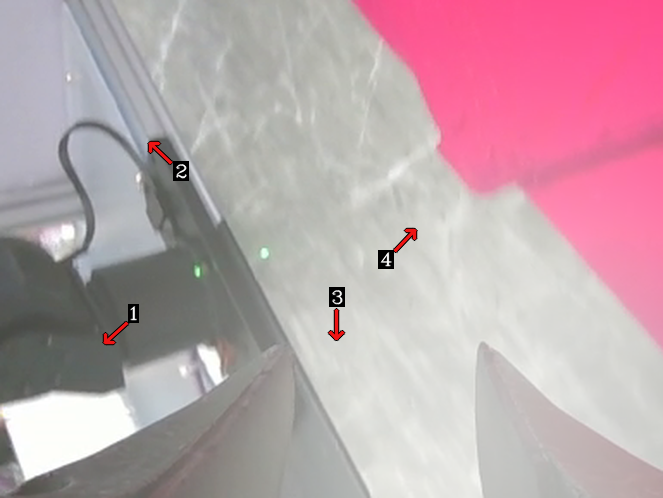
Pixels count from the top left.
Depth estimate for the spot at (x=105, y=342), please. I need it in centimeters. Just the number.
35.7
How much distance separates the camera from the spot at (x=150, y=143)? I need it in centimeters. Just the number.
44.3
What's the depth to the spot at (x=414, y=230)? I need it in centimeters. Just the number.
23.5
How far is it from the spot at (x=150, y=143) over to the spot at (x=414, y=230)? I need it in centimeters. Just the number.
25.9
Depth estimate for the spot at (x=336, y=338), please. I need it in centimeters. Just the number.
31.1
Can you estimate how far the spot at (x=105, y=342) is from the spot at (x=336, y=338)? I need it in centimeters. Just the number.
12.6
